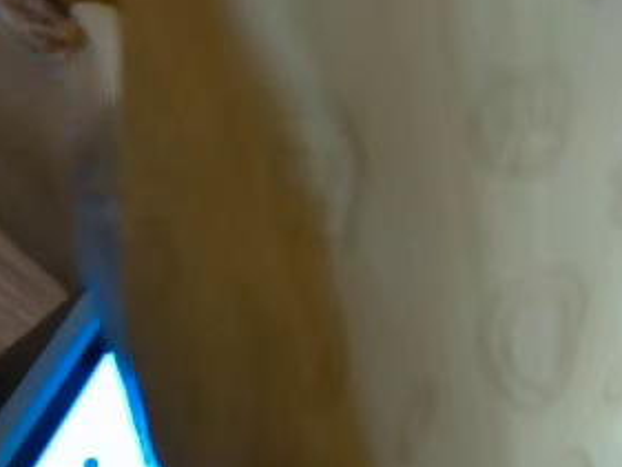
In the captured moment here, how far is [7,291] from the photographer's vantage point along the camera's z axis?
29.7 centimetres

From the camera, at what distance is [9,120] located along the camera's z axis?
1.007ft

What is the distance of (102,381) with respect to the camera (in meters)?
0.205

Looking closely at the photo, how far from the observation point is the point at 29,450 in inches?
7.30

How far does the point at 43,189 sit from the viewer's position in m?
0.318

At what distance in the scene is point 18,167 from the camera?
316 millimetres
